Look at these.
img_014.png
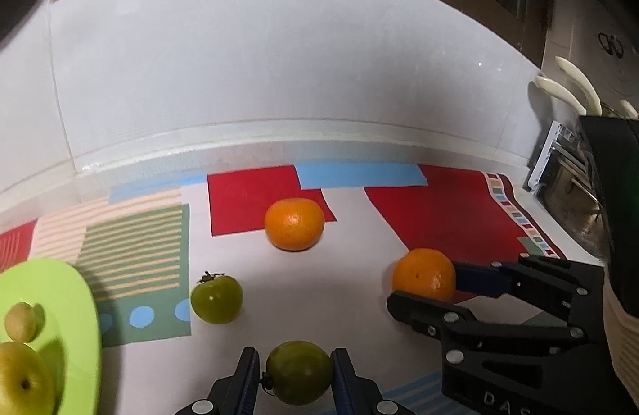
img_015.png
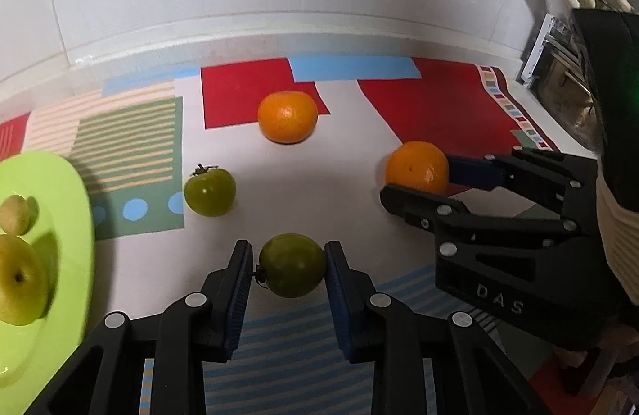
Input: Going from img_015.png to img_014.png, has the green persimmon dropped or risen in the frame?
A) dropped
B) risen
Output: A
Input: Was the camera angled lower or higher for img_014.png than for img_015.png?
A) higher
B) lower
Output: A
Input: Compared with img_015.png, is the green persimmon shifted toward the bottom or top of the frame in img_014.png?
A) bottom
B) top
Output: A
